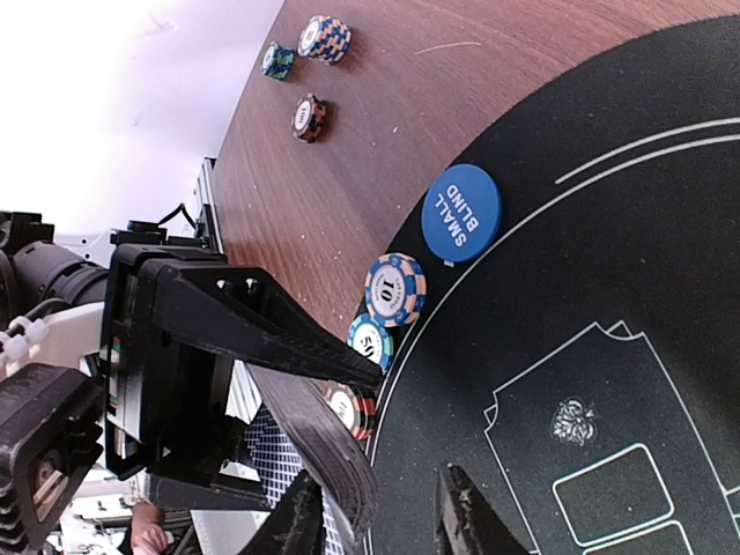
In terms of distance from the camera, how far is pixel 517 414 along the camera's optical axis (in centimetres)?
15.7

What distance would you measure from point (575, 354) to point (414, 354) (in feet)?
0.300

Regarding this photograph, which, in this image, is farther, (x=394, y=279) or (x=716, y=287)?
(x=394, y=279)

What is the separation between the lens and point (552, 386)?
14.6 cm

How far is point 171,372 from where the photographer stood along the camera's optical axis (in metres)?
0.135

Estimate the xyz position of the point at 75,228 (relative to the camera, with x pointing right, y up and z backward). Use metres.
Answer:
(-0.583, 0.089, -0.605)

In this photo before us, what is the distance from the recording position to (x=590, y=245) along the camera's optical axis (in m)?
0.138

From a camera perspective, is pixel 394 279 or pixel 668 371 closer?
pixel 668 371

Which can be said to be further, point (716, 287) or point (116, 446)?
point (116, 446)

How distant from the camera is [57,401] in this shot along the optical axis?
73mm

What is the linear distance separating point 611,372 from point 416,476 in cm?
12.4

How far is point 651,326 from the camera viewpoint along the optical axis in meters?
0.116

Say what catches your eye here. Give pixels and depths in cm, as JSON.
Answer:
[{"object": "blue button", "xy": [461, 213], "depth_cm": 18.6}, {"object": "striped chip", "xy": [394, 289], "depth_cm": 21.0}]

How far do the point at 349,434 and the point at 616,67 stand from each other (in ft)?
0.555

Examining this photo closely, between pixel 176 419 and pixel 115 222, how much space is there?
672 mm

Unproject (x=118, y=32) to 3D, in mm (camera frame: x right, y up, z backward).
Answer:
(-375, 351, -411)

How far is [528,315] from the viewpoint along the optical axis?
15.8 cm

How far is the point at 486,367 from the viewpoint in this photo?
6.79 inches
